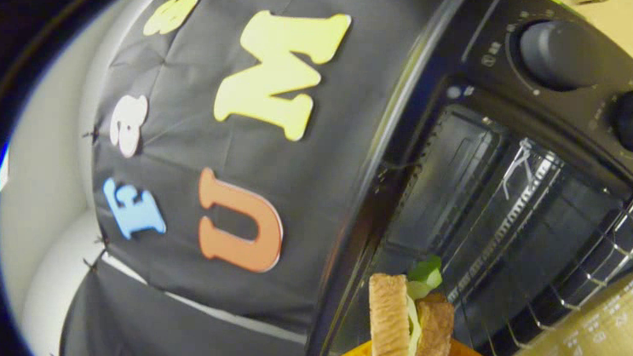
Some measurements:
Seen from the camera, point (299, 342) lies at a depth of 78.8 cm.
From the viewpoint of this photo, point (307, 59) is 57.6 cm away.
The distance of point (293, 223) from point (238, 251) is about 24.1 cm.
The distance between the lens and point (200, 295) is 89.5 cm.
